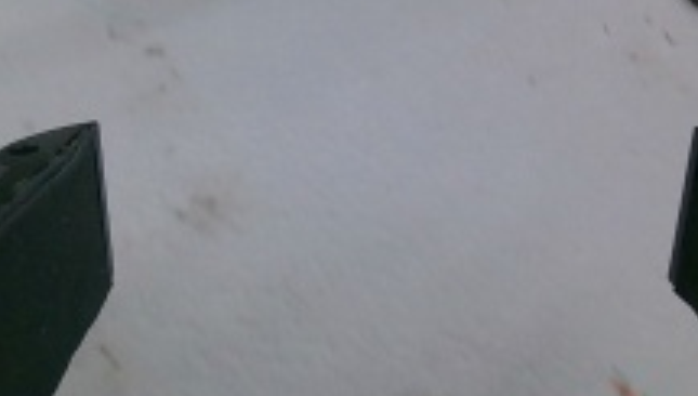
Operator: Compute the depth of the surface at <686, 141> in camera coordinates. Give it in inches. Number only.
Robot: 8.1
Operator: Compute the depth of the surface at <660, 66> in camera coordinates. Give it in inches. Number only.
Robot: 8.7
Operator: Compute the depth of the surface at <306, 193> in camera coordinates. Give it in inches. Number only.
Robot: 7.2
Operator: Compute the depth of the surface at <50, 160> in camera coordinates. Give it in inches. Number only.
Robot: 3.4
Operator: Compute the depth of the surface at <134, 378> in camera coordinates. Give it in inches. Number only.
Robot: 6.1
Operator: Compute the depth of the surface at <196, 66> in camera coordinates. Give it in inches. Number only.
Robot: 7.9
Operator: Camera-to-surface at <274, 79> range? Give it in inches. Number only.
Robot: 8.0
Operator: Can you measure the surface at <50, 160> to the surface at <134, 378>? Give it in inches. Number only.
Robot: 3.2
